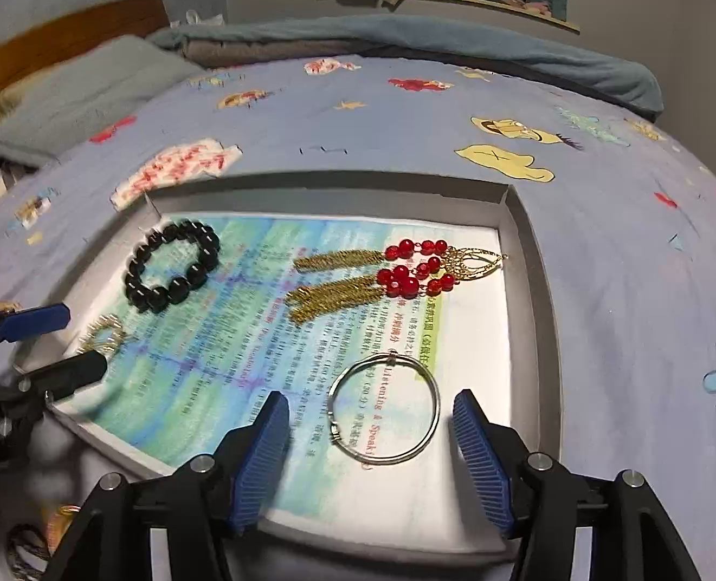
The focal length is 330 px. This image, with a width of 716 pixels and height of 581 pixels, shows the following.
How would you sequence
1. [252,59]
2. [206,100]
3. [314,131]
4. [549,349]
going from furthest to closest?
1. [252,59]
2. [206,100]
3. [314,131]
4. [549,349]

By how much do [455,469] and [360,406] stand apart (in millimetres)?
46

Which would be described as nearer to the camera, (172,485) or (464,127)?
(172,485)

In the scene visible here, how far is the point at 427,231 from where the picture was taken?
20.6 centimetres

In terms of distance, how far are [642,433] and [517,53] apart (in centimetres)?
105.0

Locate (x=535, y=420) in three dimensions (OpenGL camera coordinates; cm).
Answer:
(6.4, -4.6, -10.2)

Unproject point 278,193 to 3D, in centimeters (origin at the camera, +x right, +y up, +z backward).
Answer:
(-5.6, 7.0, -22.5)

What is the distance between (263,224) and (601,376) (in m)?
0.231

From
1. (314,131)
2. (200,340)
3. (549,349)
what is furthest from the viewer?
(314,131)

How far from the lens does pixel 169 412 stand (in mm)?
133

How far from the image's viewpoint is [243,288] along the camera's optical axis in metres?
0.188

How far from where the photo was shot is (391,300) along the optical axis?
6.73 inches

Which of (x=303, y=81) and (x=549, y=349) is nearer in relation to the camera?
(x=549, y=349)

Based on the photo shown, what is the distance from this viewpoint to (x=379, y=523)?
0.096m

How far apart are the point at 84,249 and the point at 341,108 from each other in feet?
1.270

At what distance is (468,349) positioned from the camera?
0.145 metres

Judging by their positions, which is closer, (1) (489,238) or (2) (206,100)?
(1) (489,238)

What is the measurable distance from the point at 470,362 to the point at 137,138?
2.031ft

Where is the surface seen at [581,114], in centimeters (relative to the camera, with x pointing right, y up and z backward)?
(44.6, 37.1, -49.5)

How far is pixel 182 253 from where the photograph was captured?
0.719ft

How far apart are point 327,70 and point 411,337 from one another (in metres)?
0.770

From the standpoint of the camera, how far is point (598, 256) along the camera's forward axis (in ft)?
0.621

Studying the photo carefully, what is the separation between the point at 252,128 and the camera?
40.3 cm
